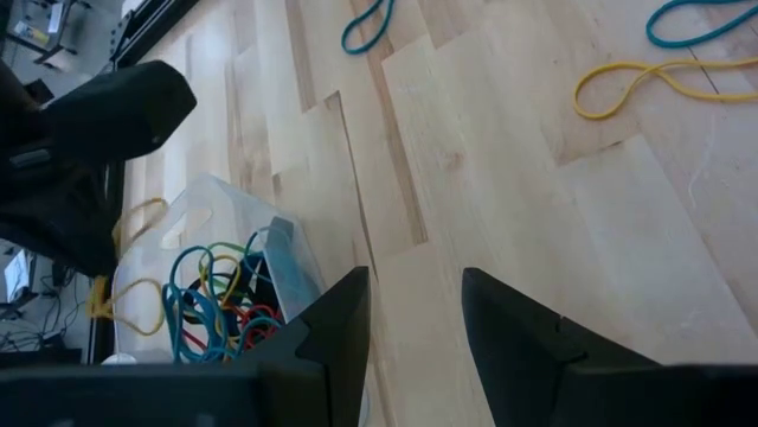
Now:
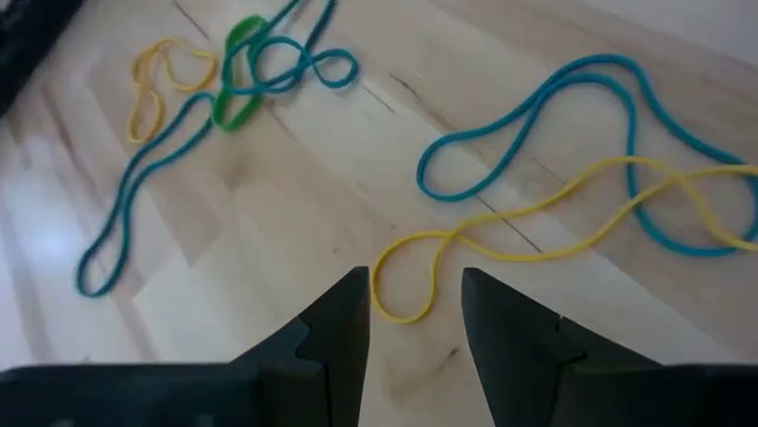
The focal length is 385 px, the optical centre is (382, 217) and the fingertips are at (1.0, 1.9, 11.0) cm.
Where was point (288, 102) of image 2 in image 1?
out of view
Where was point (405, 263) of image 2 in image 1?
[607, 82]
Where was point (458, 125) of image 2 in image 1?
out of view
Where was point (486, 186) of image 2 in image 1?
[700, 42]
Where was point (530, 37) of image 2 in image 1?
out of view
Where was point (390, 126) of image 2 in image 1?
out of view
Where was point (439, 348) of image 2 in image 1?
[607, 138]
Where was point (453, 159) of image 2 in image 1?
[683, 16]
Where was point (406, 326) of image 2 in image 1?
[589, 121]
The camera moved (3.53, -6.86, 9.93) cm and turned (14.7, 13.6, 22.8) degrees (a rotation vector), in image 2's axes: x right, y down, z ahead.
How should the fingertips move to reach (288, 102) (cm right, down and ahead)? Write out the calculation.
Same point in image 1: out of view, so can't triangulate
Depth ≈ 20.0 cm
Right of the camera = (x - centre x) · depth / focal length = (288 - 382) · 20.0 / 385 = -4.9 cm
Down from the camera = (y - centre y) · depth / focal length = (102 - 217) · 20.0 / 385 = -6.0 cm
From the fingertips = (right, down, depth) - fingertips = (-4.9, -6.0, 20.0) - (1.0, 1.9, 11.0) = (-5.9, -7.9, 9.0) cm
Between the fingers? no
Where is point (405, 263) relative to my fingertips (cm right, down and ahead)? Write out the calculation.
Same point in image 1: (607, 82)
Lens distortion: small
With the camera's turn undone = (607, 82) rotated by (-14.7, -13.6, -22.8) degrees = (449, 143)
Shift in y = 143 - 263 = -120 px
Pixels from centre = 143 - 217 = -74 px
Depth = (focal length · move down - pixels from centre · move ahead) / shift = (385 · (-6.86) - (-74) · 9.93) / (-120) = (-2641.1 - (-734.82)) / (-120) = -1906.28 / (-120) = 15.9 cm
Right of the camera = (x - centre x) · depth / focal length = (405 - 382) · 15.9 / 385 = 0.9 cm
Down from the camera = (y - centre y) · depth / focal length = (263 - 217) · 15.9 / 385 = 1.9 cm
From the fingertips = (right, down, depth) - fingertips = (0.9, 1.9, 15.9) - (1.0, 1.9, 11.0) = (-0.1, 0.0, 4.9) cm
Between the fingers? no
